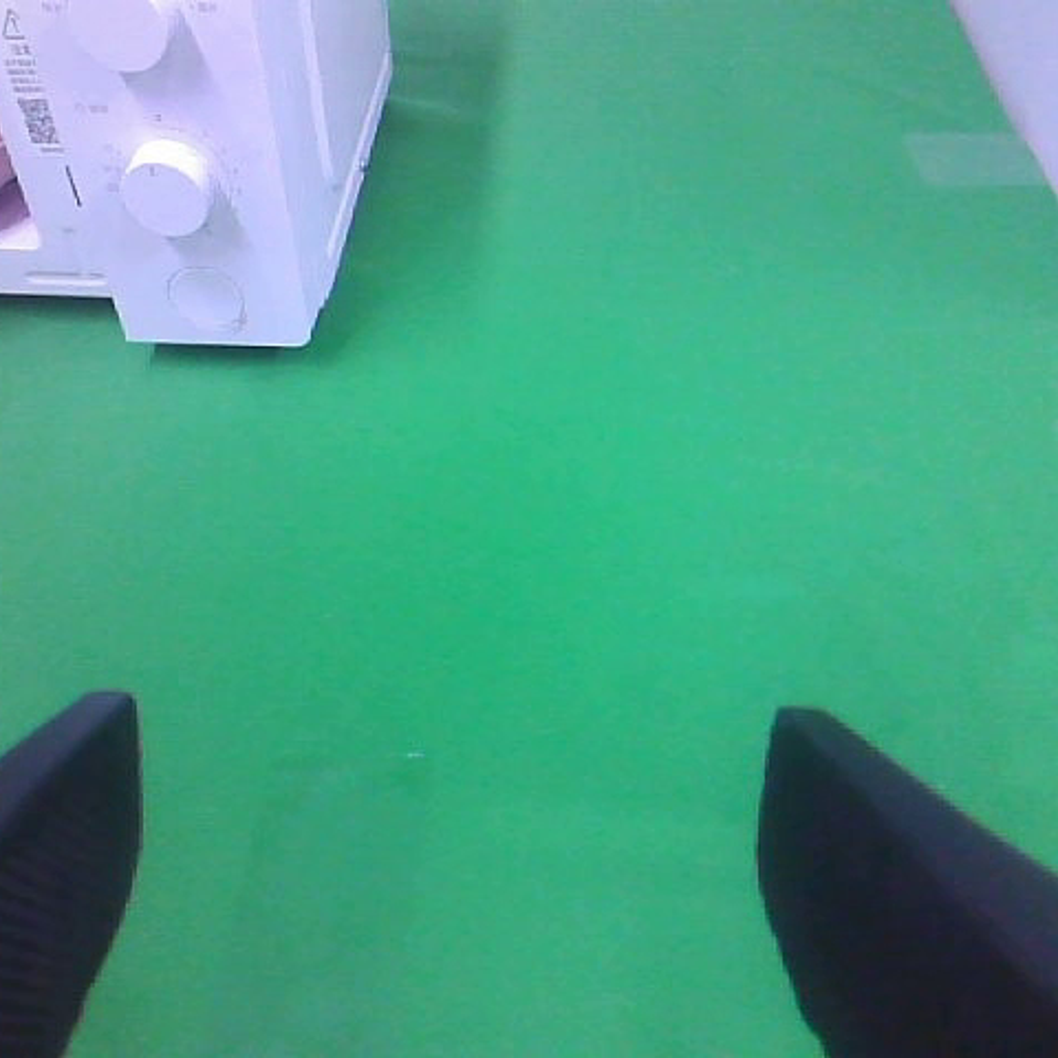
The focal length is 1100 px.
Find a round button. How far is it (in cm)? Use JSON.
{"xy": [168, 188], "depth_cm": 45.2}
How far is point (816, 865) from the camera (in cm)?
12.0
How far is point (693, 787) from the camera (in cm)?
38.2
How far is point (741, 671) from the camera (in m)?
0.41
